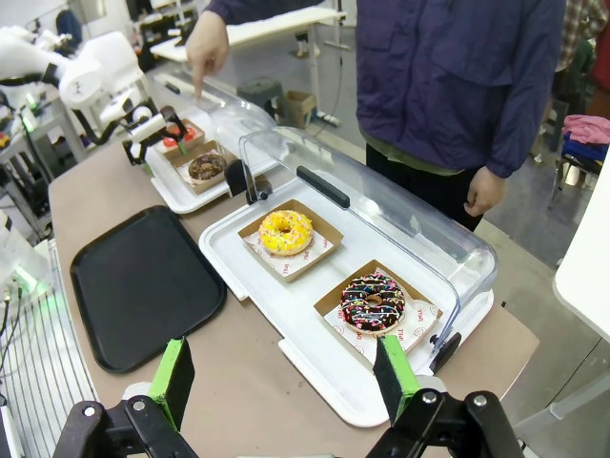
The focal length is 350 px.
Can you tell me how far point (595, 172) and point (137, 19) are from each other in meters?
4.679

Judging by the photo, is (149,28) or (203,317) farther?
(149,28)

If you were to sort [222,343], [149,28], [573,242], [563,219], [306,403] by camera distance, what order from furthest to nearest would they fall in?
[149,28]
[563,219]
[573,242]
[222,343]
[306,403]

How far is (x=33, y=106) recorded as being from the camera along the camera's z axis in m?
1.713

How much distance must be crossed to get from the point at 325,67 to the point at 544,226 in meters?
2.586

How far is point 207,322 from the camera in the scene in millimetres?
527

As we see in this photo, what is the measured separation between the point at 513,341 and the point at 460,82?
1.424 ft

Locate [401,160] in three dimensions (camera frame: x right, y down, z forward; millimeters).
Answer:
(222, -173, 765)

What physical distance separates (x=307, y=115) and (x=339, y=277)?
243.7cm

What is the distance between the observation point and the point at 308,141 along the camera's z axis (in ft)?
1.779

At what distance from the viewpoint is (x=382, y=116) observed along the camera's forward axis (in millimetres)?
702

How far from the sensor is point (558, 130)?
2.040 meters

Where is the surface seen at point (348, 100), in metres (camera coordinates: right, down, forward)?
(0.375, -1.186, 2.864)

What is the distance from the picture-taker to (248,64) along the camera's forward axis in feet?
11.197

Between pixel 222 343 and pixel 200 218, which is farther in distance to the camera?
pixel 200 218

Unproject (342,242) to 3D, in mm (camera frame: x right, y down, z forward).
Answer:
(65, 12, 607)

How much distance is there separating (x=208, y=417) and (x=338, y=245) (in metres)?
0.344

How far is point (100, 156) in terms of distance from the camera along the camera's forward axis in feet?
3.112

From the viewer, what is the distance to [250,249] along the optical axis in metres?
0.613

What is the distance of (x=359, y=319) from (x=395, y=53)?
19.12 inches

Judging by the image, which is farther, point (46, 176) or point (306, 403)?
point (46, 176)

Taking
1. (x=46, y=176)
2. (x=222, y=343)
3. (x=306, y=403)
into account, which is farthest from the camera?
(x=46, y=176)

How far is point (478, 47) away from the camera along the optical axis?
0.459 metres
